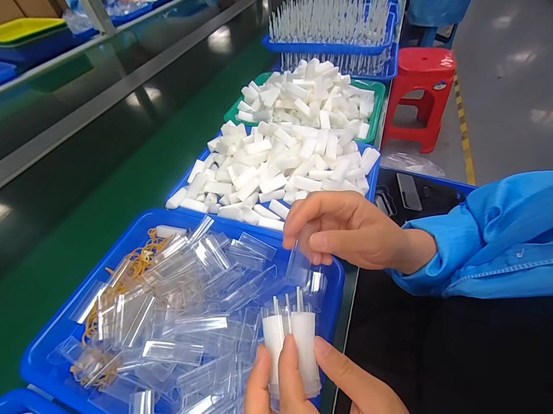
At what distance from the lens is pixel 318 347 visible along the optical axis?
187 millimetres

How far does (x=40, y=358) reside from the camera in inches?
11.45

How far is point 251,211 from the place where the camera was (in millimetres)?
413

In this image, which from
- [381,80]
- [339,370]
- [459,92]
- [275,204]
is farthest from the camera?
[459,92]

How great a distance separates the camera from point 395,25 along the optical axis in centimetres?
86.1

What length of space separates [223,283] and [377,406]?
0.695 ft

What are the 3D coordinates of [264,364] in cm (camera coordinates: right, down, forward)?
(-0.8, 11.0, 17.7)

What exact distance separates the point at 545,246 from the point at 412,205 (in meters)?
0.518

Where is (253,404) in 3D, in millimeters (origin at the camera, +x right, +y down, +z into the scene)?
(-15, 125, 161)

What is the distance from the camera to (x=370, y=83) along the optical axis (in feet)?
2.123

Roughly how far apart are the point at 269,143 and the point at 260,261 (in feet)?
0.736

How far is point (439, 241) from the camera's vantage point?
0.877ft

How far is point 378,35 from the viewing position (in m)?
0.631

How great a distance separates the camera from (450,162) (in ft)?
5.149

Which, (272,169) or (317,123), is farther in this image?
(317,123)

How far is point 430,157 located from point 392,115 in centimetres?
39.6

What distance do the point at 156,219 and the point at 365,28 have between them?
72.5cm

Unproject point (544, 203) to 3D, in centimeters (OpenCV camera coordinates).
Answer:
(21.4, -0.3, 20.3)

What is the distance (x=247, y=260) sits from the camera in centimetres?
35.1

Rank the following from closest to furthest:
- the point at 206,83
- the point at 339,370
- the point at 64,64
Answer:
1. the point at 339,370
2. the point at 64,64
3. the point at 206,83

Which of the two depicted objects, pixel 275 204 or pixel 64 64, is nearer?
pixel 275 204

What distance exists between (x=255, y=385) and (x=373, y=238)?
0.467 ft

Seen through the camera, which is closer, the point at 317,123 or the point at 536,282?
the point at 536,282
